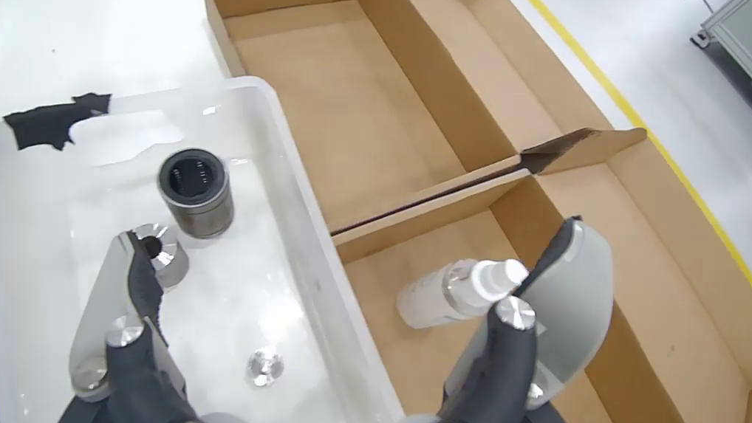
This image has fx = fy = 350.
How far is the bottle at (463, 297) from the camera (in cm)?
23.5
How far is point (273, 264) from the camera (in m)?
0.313
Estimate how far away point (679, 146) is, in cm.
140.9
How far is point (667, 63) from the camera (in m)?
1.673
